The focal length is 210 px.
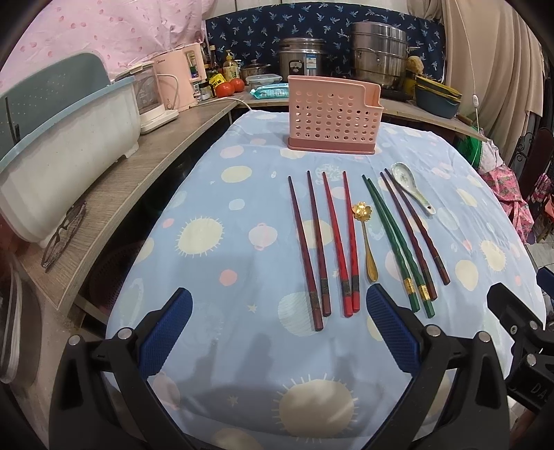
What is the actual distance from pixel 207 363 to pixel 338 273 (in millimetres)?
164

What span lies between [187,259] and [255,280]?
91 millimetres

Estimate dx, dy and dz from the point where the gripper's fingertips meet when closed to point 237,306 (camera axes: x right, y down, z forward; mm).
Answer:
(-40, 47, 70)

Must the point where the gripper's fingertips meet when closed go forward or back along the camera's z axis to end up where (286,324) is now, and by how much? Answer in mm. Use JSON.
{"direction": "forward", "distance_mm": 55}

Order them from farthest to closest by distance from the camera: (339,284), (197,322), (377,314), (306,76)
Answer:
(306,76) > (339,284) > (197,322) > (377,314)

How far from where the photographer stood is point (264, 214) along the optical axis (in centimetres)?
28.8

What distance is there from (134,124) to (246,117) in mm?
335

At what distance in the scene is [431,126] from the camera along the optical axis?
0.637 metres

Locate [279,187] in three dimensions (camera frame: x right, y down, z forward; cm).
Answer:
(0.3, -5.8, 32.7)

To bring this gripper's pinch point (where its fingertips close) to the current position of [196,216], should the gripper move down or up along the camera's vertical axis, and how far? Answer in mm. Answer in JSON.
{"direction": "up", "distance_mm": 46}

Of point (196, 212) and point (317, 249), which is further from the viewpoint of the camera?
point (196, 212)

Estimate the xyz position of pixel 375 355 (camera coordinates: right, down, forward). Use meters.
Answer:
(0.090, 0.121, 0.154)

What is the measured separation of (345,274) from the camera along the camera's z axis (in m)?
0.215

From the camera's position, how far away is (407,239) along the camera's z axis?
0.246 metres

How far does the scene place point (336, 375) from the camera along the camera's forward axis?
14.5cm

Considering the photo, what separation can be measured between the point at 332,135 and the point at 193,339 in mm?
399

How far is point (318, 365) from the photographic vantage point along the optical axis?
15.4cm

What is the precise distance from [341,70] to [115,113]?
1239 millimetres

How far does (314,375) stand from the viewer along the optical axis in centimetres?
14.8

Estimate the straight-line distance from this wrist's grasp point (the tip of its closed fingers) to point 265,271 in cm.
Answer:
9.9

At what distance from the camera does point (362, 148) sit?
15.73 inches

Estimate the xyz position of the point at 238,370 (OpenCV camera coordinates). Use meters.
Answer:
(-0.035, 0.129, 0.154)

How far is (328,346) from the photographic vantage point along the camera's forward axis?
0.548 feet

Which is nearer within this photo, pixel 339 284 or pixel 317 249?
pixel 339 284

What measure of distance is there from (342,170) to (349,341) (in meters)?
0.279

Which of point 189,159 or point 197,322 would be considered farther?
point 189,159

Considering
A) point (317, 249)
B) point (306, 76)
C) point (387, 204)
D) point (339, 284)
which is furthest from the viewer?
point (306, 76)
